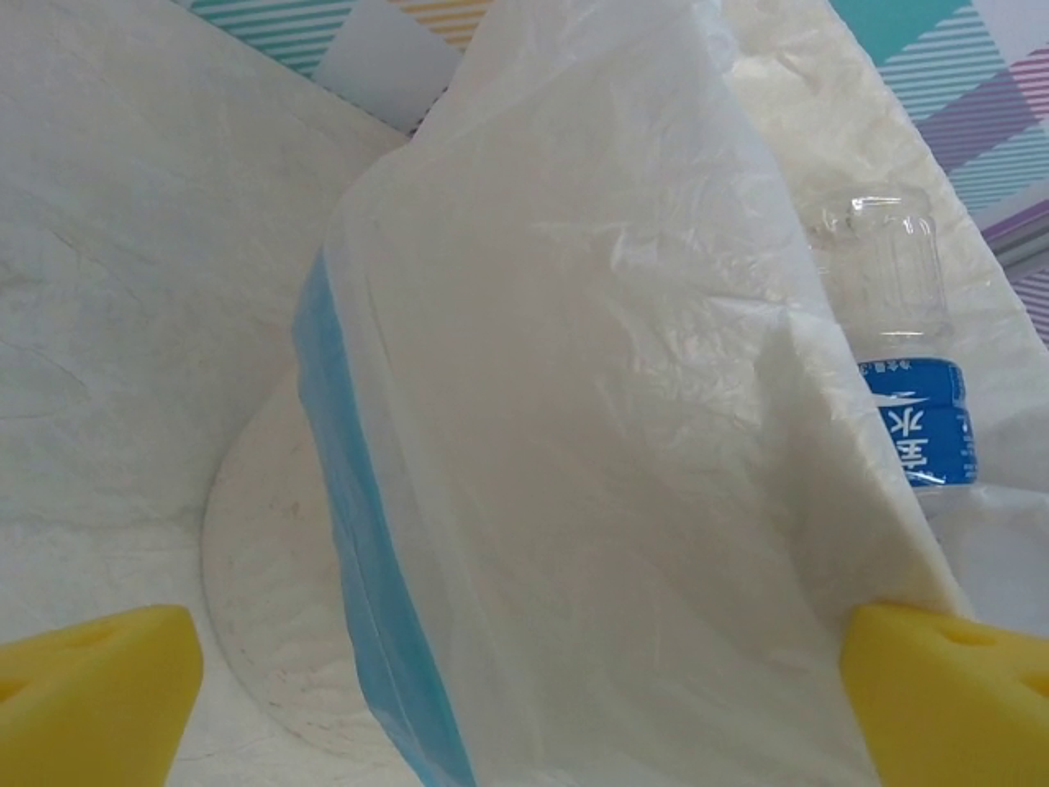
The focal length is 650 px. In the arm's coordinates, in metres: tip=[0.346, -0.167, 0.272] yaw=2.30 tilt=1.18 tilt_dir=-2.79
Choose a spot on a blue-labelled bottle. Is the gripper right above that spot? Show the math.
Blue-labelled bottle: at (872, 233)
Going straight down, the gripper lands at: (93, 751)
Error right in the picture ≈ 0.193 m
Error up in the picture ≈ 0.198 m
Picture right, in the arm's axes = (cos(yaw), sin(yaw)) = (cos(2.30), sin(2.30)) = (-0.666, 0.746)
Picture up, in the arm's axes = (-sin(yaw), cos(yaw)) = (-0.746, -0.666)
Move = error right * picture right + error up * picture up = 0.193 * (-0.666, 0.746) + 0.198 * (-0.746, -0.666) = (-0.276, 0.012) m
New position = tip + move = (0.346, -0.167) + (-0.276, 0.012) = (0.070, -0.155) m
Length of the move = sqrt((-0.276)^2 + 0.012^2) = 0.276 m
Lined up (within 0.02 m)? 0.276 >= 0.02, so no
